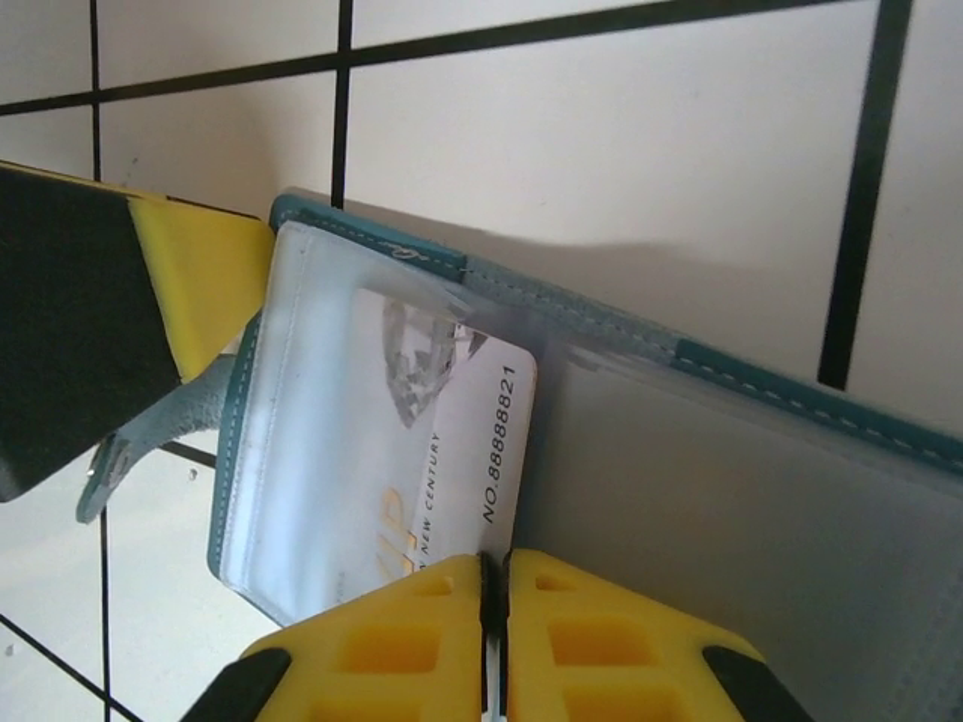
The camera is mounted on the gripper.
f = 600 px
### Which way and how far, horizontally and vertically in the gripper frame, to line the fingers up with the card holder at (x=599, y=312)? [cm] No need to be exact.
right by 2, up by 4

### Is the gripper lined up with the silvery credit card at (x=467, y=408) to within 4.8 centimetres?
Yes.

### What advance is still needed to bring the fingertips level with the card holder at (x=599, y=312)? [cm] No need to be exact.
3

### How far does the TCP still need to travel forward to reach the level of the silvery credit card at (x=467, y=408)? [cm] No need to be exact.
2

